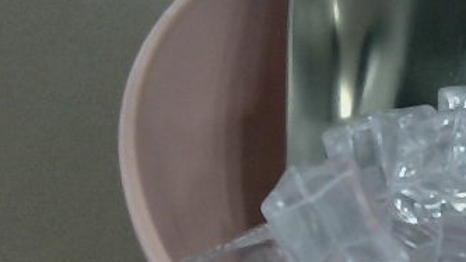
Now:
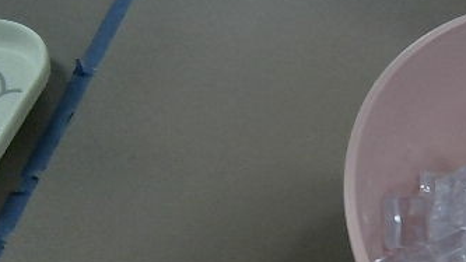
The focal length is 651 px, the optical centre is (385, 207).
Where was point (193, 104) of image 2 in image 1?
[28, 58]
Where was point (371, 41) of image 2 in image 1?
out of view
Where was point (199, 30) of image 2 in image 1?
out of view
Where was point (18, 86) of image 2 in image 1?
out of view
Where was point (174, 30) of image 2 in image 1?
out of view
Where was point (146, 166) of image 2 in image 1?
out of view
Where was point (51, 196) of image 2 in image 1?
out of view
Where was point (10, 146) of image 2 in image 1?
out of view
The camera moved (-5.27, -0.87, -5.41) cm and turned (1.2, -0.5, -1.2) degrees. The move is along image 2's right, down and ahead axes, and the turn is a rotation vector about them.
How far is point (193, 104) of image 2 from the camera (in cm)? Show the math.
Same point in image 1: (28, 58)
Lens distortion: small
With the camera's turn undone = (28, 58) rotated by (-1.2, 0.5, 1.2) degrees = (40, 66)
Shift in x = 40 - 193 = -153 px
Pixels from centre = 40 - 385 = -345 px
Depth = (focal length * move right - pixels from centre * move ahead) / shift = (651 * (-5.27) - (-345) * (-5.41)) / (-153) = (-3430.77 - 1866.45) / (-153) = -5297.22 / (-153) = 34.6 cm
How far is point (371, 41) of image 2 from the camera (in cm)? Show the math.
Same point in image 1: out of view, so can't triangulate
Depth by eye ~ 38.6 cm
